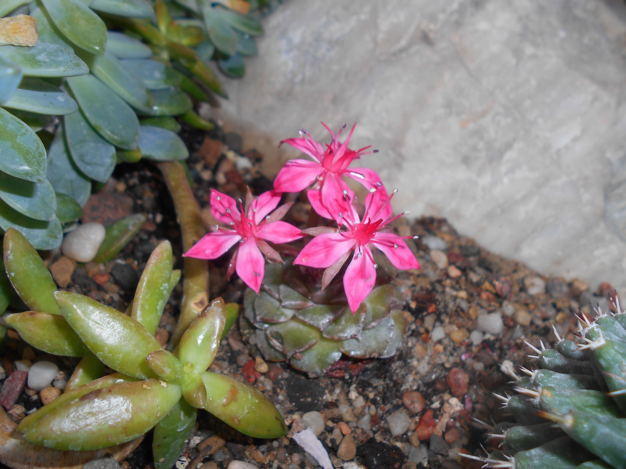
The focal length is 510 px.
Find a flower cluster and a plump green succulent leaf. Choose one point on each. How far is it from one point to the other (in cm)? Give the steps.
Flower cluster: pixel (325, 207), depth: about 13.3 cm
Plump green succulent leaf: pixel (109, 409), depth: about 11.8 cm
Offset across the image: about 6.9 cm
Depth offset = 13.3 - 11.8 = 1.5 cm
Straight-line distance = sqrt(offset across the image^2 + depth offset^2) = sqrt(6.9^2 + 1.5^2) = 7.1 cm
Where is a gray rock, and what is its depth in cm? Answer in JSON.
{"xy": [83, 242], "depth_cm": 17.2}
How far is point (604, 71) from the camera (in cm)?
21.1
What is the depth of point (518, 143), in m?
0.207
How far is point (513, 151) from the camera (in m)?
0.207
